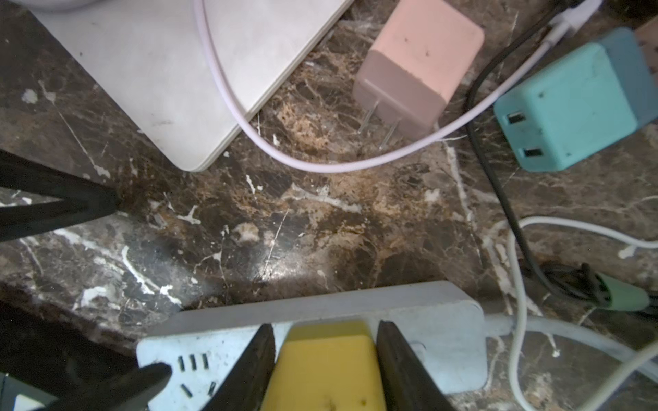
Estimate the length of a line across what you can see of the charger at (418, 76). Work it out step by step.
Real size ≈ 4.0 cm
Edges: (371, 47), (451, 96)
Apparent size = √((451 − 371)² + (96 − 47)²) = 94 px
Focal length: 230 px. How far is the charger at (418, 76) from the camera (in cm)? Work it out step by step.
Distance = focal length × real size / apparent size = 230 × 4.0 / 94 = 9.8 cm
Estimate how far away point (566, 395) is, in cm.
14.0
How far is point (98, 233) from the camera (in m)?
0.141
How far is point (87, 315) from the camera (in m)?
0.147
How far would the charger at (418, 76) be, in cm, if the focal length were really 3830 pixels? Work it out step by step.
Distance = focal length × real size / apparent size = 3830 × 4.0 / 94 = 163.0 cm
